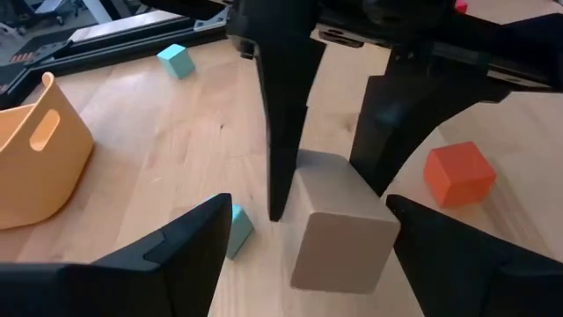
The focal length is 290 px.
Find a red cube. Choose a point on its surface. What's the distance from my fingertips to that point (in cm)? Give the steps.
Where the fingertips would meet: pixel (310, 211), depth ≈ 11.0 cm
Red cube: pixel (457, 173), depth ≈ 17.9 cm
Ahead = object depth - fingertip depth = 17.9 - 11.0 = 6.9 cm
Right of the fingertips ≈ 10.0 cm
Down from the fingertips ≈ -1.1 cm
Straight-line distance = √(ahead² + right² + down²) = √(6.9² + 10.0² + (-1.1)²) = 12.2 cm
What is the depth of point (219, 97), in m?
0.334
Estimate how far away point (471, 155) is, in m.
0.185
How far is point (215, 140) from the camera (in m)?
0.289
